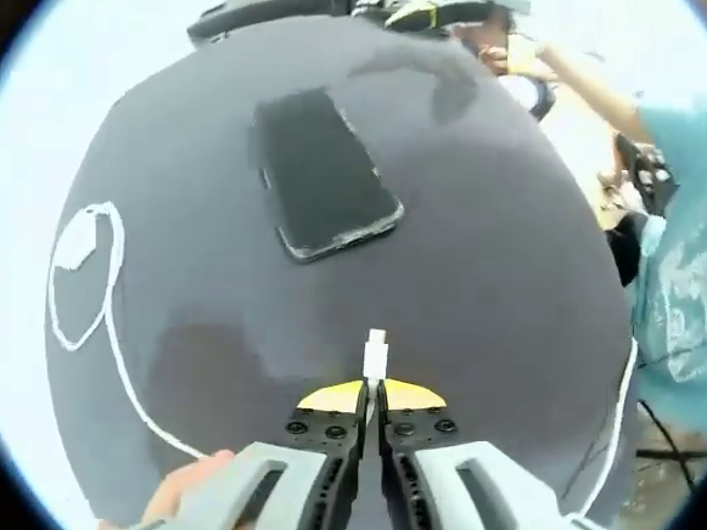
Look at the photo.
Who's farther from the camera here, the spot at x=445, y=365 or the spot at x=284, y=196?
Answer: the spot at x=284, y=196
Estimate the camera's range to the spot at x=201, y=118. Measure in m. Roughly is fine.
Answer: roughly 0.21m
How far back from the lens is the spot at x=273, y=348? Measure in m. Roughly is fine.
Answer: roughly 0.14m
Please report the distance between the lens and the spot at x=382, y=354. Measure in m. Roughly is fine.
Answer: roughly 0.12m
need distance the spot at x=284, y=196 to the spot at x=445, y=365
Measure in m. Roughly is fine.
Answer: roughly 0.15m
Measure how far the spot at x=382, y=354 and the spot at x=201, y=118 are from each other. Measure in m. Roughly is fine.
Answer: roughly 0.29m
